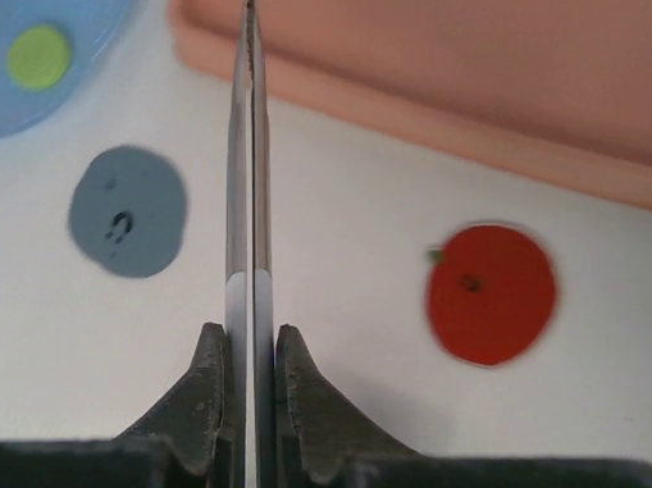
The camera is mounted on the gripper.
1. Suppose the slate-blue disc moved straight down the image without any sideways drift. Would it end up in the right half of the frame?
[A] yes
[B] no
B
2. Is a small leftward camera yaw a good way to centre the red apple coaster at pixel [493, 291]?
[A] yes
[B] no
B
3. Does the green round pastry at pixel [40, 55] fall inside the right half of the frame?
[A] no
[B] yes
A
